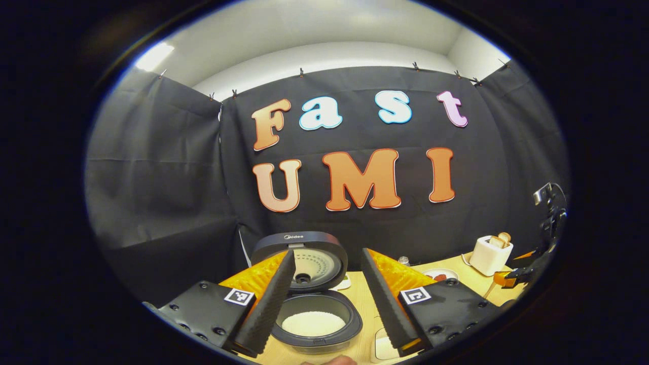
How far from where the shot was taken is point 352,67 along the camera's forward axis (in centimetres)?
76.9

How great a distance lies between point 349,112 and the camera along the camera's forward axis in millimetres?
762

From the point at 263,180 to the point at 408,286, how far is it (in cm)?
92.0

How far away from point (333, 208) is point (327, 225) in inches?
4.24

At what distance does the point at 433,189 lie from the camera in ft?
2.147

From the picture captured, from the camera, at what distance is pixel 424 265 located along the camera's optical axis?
633 millimetres

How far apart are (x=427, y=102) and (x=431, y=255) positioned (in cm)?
93.3

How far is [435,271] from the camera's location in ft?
1.721

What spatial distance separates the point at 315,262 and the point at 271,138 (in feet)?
2.526

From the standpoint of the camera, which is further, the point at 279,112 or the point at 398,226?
the point at 279,112

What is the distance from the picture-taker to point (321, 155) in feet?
2.569

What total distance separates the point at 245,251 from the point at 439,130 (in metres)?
1.501

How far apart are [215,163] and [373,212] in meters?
1.012

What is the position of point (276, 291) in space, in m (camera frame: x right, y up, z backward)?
(-0.031, -0.078, -0.080)

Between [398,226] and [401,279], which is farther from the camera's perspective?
[398,226]

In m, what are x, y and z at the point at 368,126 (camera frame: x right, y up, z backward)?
(0.211, 0.319, -0.732)

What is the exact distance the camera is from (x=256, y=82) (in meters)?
0.937

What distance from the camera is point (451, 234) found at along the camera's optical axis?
24.09 inches

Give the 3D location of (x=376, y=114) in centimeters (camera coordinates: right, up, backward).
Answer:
(25.9, 39.9, -72.4)

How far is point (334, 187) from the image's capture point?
76.0 cm

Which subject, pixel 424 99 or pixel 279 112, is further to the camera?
pixel 279 112
